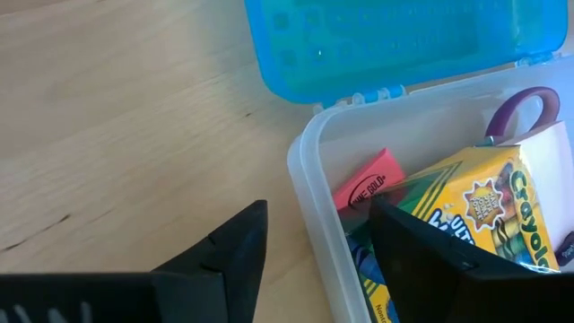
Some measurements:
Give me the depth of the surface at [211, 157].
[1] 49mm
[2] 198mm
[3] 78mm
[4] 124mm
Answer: 4
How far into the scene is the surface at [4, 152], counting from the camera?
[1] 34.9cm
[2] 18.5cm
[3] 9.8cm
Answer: 3
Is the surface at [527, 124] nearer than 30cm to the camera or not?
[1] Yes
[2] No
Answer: 1
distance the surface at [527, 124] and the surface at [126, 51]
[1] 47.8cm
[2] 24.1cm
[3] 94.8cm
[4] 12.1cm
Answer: 2
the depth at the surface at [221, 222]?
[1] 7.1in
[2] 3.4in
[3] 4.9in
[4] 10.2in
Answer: 3
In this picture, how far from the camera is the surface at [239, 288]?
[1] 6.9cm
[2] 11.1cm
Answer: 1
